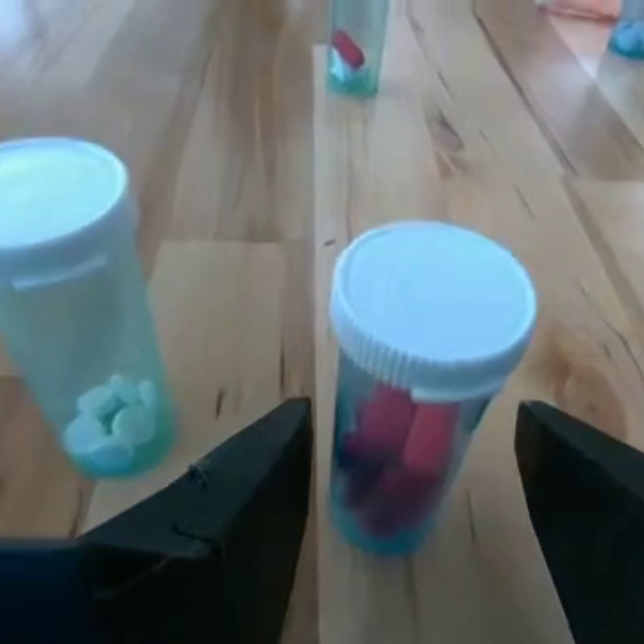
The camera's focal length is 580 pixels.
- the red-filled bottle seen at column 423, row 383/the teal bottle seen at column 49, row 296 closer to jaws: the red-filled bottle
